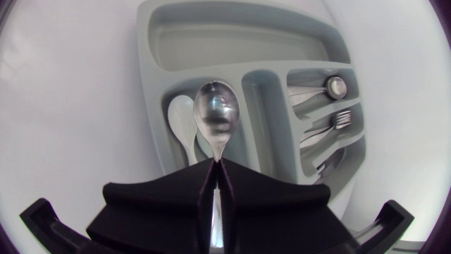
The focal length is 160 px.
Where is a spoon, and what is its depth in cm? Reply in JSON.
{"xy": [216, 108], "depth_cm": 9.3}
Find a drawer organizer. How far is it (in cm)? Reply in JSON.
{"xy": [256, 45], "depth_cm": 19.0}
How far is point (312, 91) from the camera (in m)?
0.225
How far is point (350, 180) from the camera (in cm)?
19.1
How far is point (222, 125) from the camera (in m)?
0.095
